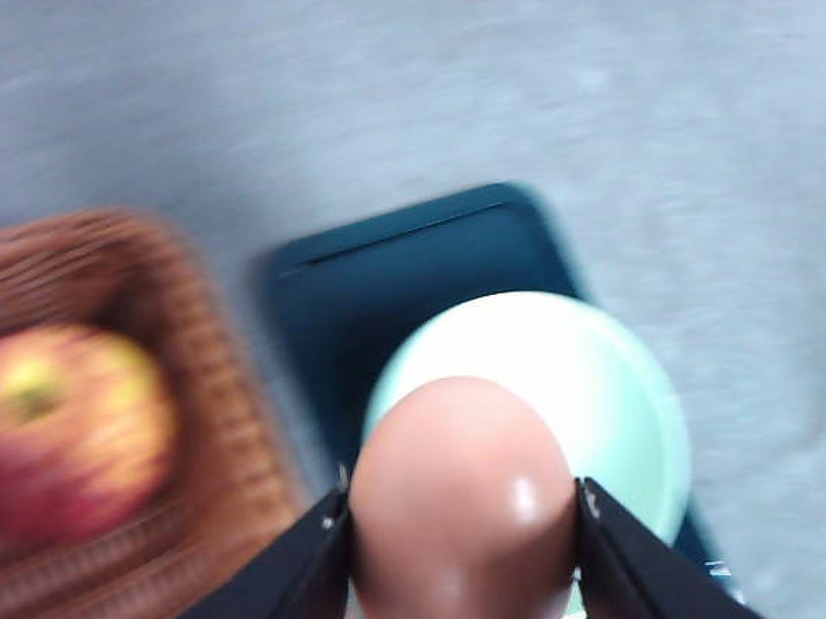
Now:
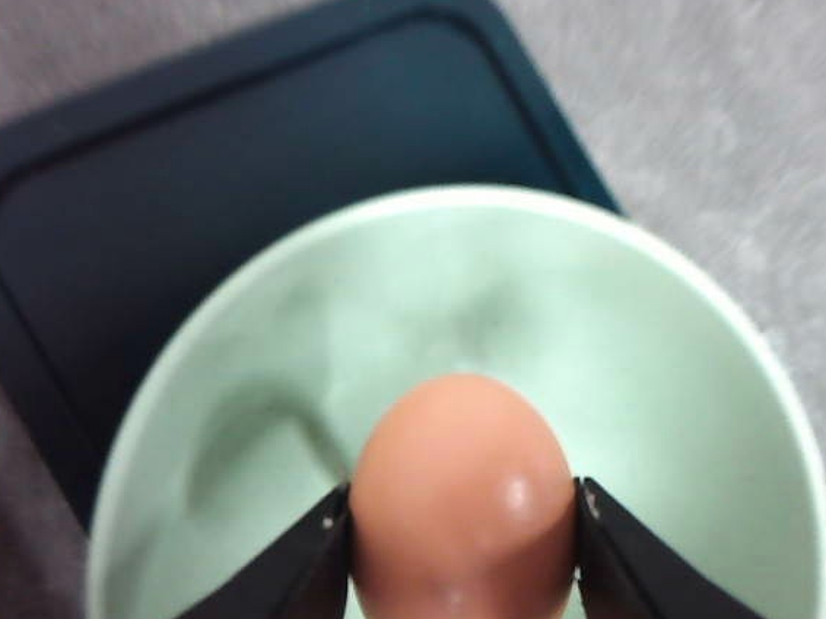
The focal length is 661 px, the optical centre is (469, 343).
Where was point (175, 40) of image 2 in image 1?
[383, 202]
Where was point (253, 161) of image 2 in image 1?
[416, 267]
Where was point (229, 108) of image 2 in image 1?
[407, 240]
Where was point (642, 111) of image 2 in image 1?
[616, 266]
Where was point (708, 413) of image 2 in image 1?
[636, 411]
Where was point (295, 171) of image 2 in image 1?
[436, 275]
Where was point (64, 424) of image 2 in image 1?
[317, 384]
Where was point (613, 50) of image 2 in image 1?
[603, 232]
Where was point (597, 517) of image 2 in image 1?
on the gripper
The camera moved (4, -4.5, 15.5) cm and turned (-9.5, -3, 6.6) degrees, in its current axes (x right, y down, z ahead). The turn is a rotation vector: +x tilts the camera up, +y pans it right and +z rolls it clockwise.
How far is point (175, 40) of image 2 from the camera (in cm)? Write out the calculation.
Match in image 1: (383, 202)
Lens distortion: small
Corrected for the turn = (383, 202) rotated by (9.5, 3, -6.6) degrees = (392, 93)
Parallax in x = 392 - 175 = 217 px
Pixels from centre = 392 - 469 = -77 px
Depth = (focal length * move right - pixels from centre * move ahead) / parallax = (661 * 4 - (-77) * 15.5) / 217 = (2644 - (-1193.5)) / 217 = 3837.5 / 217 = 17.7 cm
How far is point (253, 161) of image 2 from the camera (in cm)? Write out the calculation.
Match in image 1: (416, 267)
Lens distortion: small
Corrected for the turn = (416, 267) rotated by (9.5, 3, -6.6) degrees = (434, 158)
Parallax in x = 434 - 253 = 181 px
Pixels from centre = 434 - 469 = -35 px
Depth = (focal length * move right - pixels from centre * move ahead) / parallax = (661 * 4 - (-35) * 15.5) / 181 = (2644 - (-542.5)) / 181 = 3186.5 / 181 = 17.6 cm
